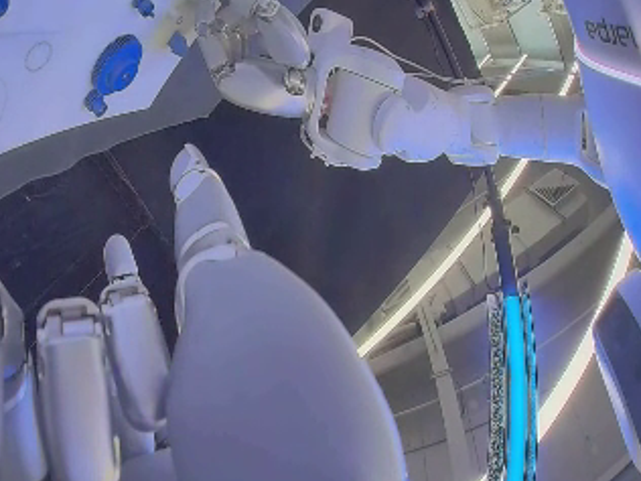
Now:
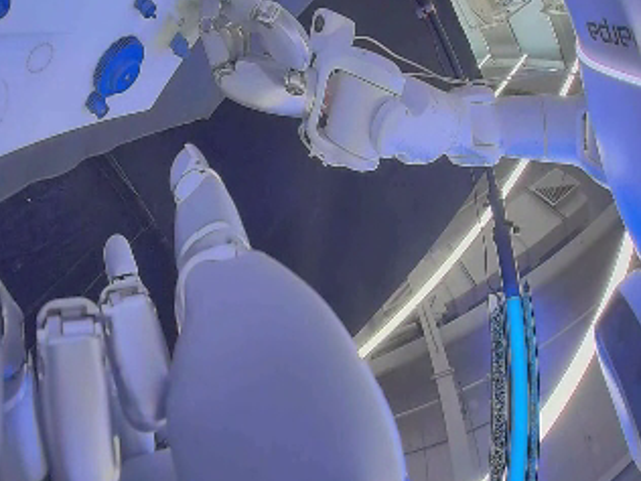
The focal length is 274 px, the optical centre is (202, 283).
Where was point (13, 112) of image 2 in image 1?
[11, 110]
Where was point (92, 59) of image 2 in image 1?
[90, 58]
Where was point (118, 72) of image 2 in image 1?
[116, 70]
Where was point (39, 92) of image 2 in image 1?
[37, 90]
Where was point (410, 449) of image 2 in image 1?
[409, 449]
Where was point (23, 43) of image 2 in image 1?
[21, 42]
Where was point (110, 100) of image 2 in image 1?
[109, 98]
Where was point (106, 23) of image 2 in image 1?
[104, 22]
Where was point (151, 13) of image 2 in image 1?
[149, 11]
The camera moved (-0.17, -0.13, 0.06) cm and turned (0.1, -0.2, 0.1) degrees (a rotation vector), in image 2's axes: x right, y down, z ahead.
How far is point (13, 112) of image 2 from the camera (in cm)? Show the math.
Match in image 1: (11, 110)
Lens distortion: too large to triangulate
Estimated depth ≈ 18.0 cm
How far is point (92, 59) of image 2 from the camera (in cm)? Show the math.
Match in image 1: (90, 58)
Lens distortion: too large to triangulate
Estimated depth ≈ 21.4 cm
